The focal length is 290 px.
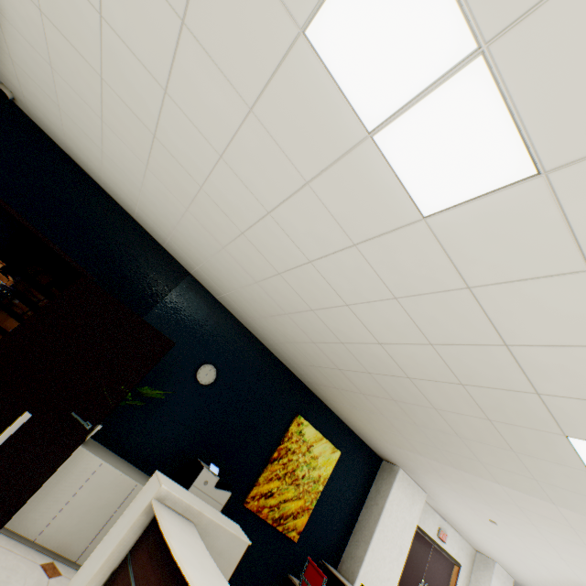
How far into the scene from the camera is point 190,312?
413cm

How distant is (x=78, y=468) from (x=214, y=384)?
1691mm

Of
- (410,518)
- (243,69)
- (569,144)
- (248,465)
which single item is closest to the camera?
(569,144)

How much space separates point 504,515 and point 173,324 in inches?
209

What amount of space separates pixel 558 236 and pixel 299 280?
1.77 metres

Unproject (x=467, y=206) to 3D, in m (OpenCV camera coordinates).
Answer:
(0.80, -0.40, 1.35)

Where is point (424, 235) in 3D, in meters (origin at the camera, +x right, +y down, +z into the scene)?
(0.71, -0.31, 1.59)

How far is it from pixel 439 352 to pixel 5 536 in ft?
13.1

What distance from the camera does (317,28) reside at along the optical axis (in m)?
1.18

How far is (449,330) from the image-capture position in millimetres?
2010

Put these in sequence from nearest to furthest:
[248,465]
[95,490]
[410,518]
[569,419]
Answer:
1. [569,419]
2. [95,490]
3. [248,465]
4. [410,518]

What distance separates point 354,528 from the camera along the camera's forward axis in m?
5.11

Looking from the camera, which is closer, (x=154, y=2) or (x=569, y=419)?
(x=154, y=2)

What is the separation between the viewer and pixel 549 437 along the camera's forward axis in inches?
87.9

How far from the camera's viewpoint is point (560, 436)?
2.15 meters

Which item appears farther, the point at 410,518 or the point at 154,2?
the point at 410,518

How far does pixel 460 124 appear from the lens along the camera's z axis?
1.14 m

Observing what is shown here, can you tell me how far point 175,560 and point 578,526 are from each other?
400 cm

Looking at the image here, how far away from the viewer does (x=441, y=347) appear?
7.19ft

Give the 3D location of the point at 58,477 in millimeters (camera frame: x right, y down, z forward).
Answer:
(-2234, 1755, 2787)

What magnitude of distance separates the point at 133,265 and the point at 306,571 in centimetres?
435

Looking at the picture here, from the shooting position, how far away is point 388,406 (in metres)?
3.59
